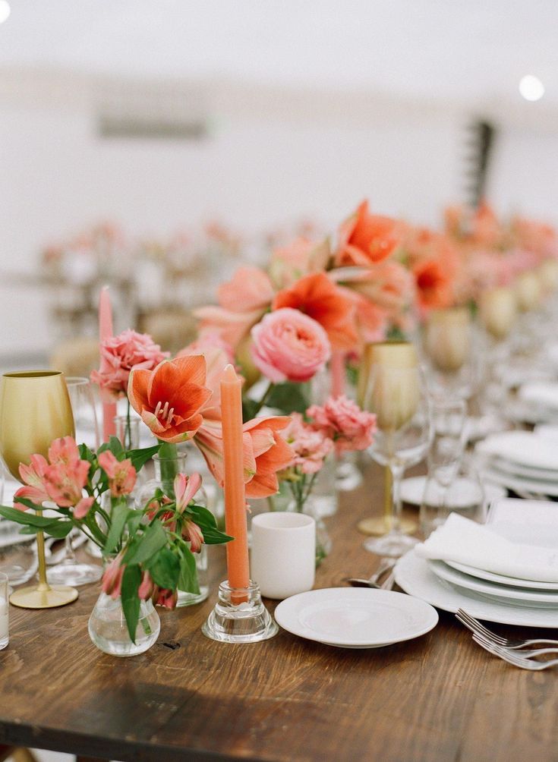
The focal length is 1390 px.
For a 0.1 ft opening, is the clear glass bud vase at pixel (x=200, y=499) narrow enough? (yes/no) No.
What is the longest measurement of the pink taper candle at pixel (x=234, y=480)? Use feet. 0.7 ft.
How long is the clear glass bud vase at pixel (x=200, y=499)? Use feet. 0.5 ft.
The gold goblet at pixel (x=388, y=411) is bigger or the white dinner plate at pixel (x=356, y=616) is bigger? The gold goblet.
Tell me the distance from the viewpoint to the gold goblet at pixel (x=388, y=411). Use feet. 5.4 ft.
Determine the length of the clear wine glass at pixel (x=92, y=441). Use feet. 0.7 ft.
